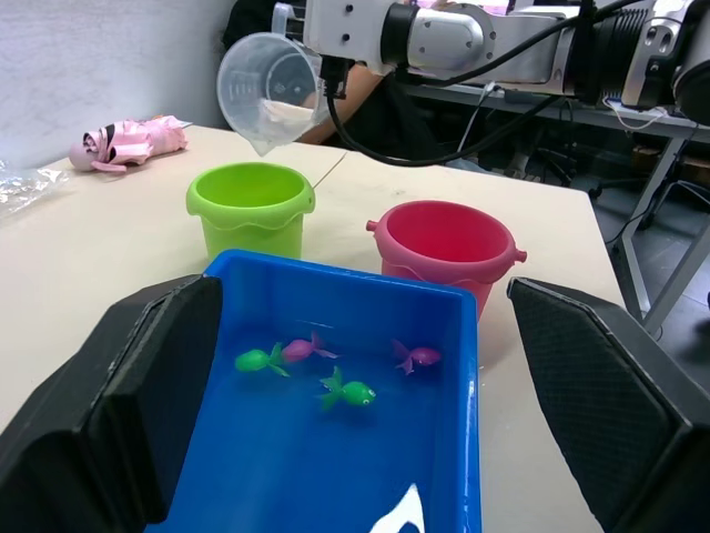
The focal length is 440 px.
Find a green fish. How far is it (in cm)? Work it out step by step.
Pixel: (252, 361)
Edge pixels: (240, 371), (282, 360)
Apparent size = √((282 - 240)² + (371 - 360)²) = 43 px
Real size ≈ 3.1 cm
Distance = focal length × real size / apparent size = 440 × 3.1 / 43 = 31.7 cm
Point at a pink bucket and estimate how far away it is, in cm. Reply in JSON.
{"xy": [445, 243], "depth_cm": 41.1}
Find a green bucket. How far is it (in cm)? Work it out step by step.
Pixel: (262, 222)
Edge pixels: (188, 210), (312, 210)
Apparent size = 312 - 188 = 124 px
Real size ≈ 10.9 cm
Distance = focal length × real size / apparent size = 440 × 10.9 / 124 = 38.7 cm
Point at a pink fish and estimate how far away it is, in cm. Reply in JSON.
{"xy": [423, 355], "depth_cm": 32.3}
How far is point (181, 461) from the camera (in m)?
0.076
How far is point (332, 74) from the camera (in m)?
0.345
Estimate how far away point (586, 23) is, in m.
0.276
